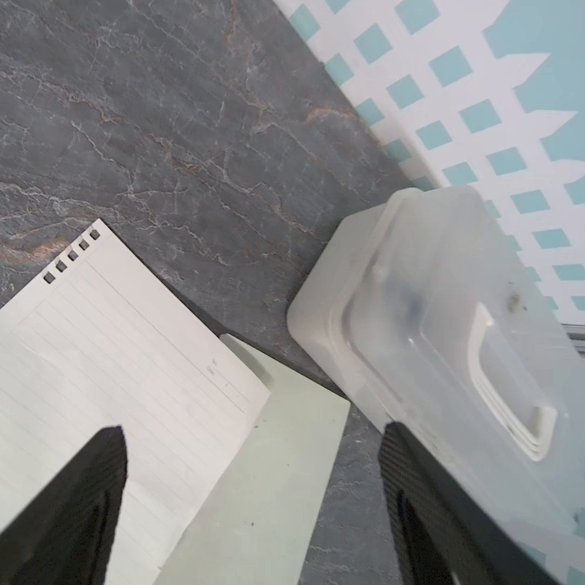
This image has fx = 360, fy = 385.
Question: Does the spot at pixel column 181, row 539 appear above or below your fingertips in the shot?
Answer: Below

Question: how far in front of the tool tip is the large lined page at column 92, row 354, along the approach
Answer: ~12.3 cm

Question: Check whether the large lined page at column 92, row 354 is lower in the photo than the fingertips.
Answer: No

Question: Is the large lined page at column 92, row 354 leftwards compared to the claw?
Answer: Yes

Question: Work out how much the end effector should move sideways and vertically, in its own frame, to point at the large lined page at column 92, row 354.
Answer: Left: 10.7 cm, then down: 7.6 cm

